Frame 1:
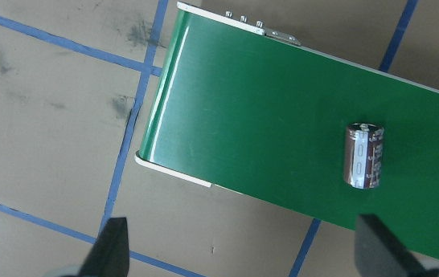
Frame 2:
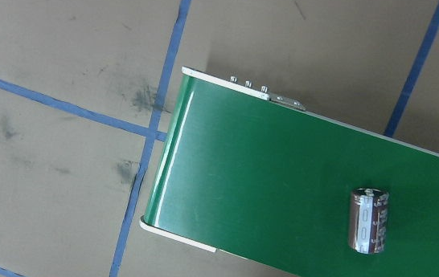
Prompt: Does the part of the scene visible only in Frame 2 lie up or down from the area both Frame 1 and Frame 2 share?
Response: Up

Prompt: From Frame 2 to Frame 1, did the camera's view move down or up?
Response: Down

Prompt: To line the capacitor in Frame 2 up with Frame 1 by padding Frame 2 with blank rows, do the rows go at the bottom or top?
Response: Bottom

